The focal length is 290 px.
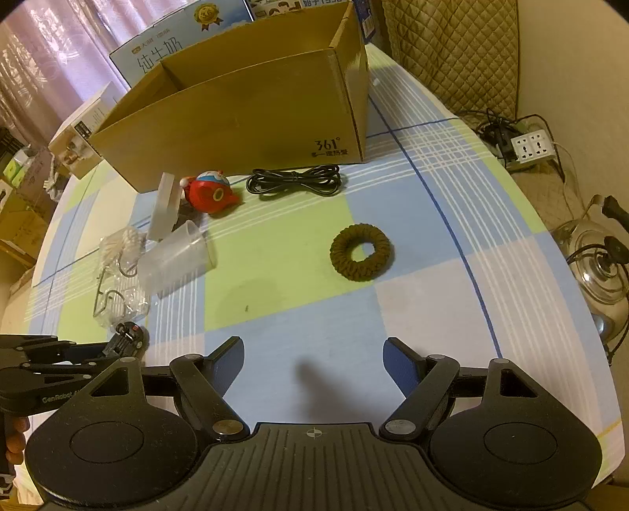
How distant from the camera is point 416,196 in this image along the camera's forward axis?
24.8 centimetres

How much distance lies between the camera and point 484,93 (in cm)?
60.9

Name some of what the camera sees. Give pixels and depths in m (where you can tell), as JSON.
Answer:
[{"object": "brown hair tie", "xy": [361, 252]}, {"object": "red toy", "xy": [210, 191], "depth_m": 0.277}, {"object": "black cable", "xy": [295, 183]}, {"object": "kettle", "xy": [602, 275]}, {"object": "open cardboard box", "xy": [244, 114], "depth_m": 0.241}, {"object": "power strip", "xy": [535, 146], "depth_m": 0.518}]

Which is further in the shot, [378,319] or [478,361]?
[378,319]

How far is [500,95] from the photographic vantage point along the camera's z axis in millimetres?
603

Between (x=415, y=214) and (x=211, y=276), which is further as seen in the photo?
(x=211, y=276)

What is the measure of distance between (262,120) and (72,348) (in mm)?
285

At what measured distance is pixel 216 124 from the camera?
0.837ft

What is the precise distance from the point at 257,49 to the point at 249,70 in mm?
231

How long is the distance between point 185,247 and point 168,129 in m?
0.133

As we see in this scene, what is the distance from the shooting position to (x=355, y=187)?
272 mm

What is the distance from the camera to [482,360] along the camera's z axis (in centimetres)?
17.0

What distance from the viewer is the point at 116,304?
27.5 centimetres

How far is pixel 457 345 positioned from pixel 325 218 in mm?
156

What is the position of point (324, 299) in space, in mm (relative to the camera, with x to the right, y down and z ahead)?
(8, 21, 226)

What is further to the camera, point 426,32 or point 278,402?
point 426,32

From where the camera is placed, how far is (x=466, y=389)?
0.263ft

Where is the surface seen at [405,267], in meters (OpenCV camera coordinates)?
(0.071, -0.003, 0.219)
